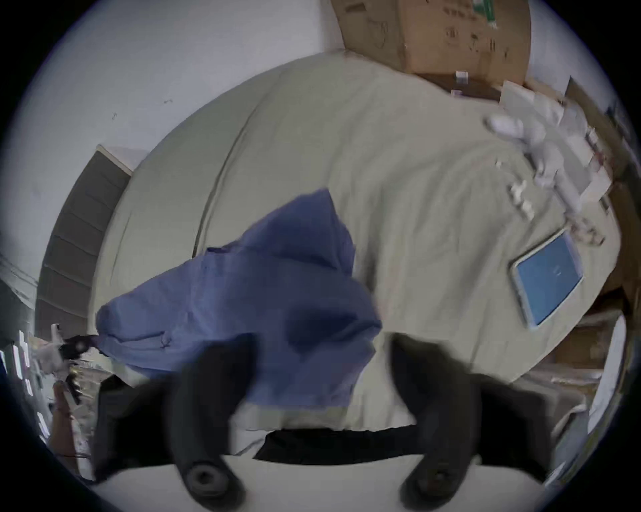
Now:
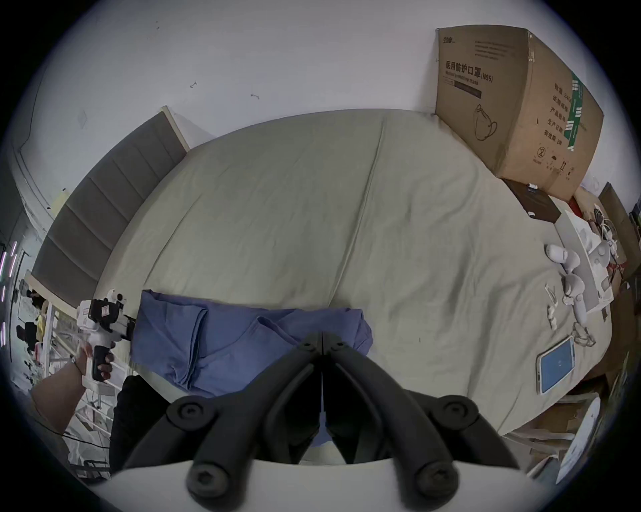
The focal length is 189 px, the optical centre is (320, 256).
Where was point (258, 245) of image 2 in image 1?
[160, 223]
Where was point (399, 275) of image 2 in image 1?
[253, 195]
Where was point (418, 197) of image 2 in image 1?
[289, 117]
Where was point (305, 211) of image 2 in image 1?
[190, 178]
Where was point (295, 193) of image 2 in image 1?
[187, 168]
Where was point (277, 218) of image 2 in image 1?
[173, 195]
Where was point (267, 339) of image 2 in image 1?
[155, 296]
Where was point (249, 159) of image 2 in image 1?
[166, 157]
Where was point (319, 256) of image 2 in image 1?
[192, 210]
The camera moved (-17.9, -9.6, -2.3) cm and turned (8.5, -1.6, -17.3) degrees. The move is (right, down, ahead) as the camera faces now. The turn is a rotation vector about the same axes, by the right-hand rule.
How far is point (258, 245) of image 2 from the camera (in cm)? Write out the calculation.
In image 1: (160, 223)
Lens distortion: too large to triangulate
Estimated depth ≈ 34.3 cm
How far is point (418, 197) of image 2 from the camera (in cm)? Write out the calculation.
In image 1: (289, 117)
Lens distortion: too large to triangulate
Estimated depth ≈ 35.0 cm
